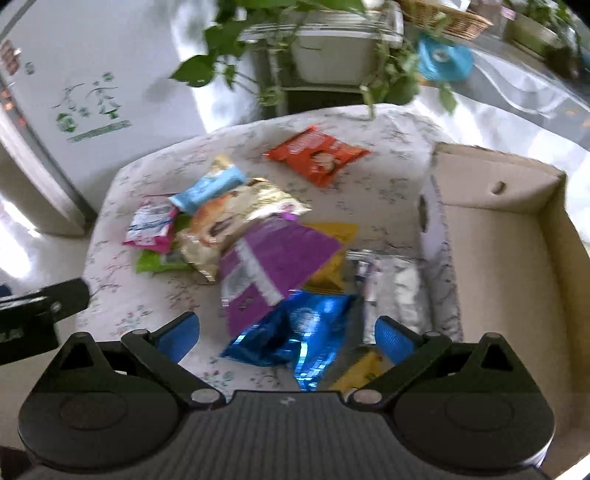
Please compute the straight-line distance between the open cardboard box at x=498, y=240 and the shiny blue packet at x=295, y=332.

About 9.4 inches.

Given the open cardboard box at x=498, y=240 and the shiny blue packet at x=295, y=332, return the one farther from the camera.

The open cardboard box.

Camera distance of the surface at x=483, y=224?

About 9.6 inches.

